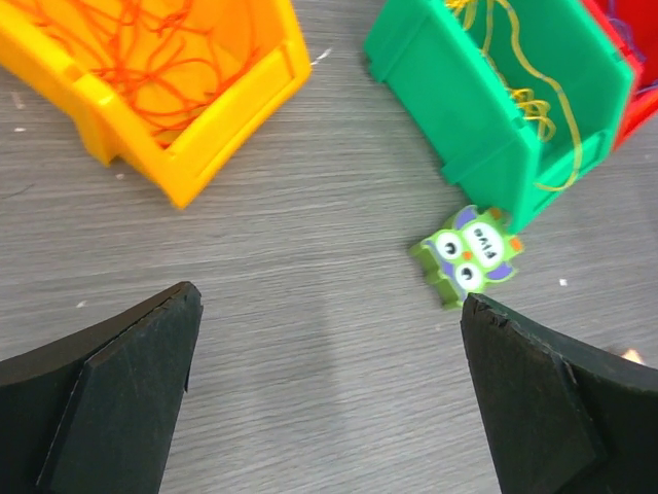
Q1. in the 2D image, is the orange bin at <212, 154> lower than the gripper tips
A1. No.

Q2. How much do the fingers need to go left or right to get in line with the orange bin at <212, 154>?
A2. The TCP must translate sideways to align with the orange bin at <212, 154>, by 63 millimeters left.

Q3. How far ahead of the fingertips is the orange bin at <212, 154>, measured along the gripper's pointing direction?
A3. The forward distance from the fingertips along the approach axis to the orange bin at <212, 154> is 104 millimeters.

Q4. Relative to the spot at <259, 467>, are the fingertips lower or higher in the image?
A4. The fingertips are higher in the image.

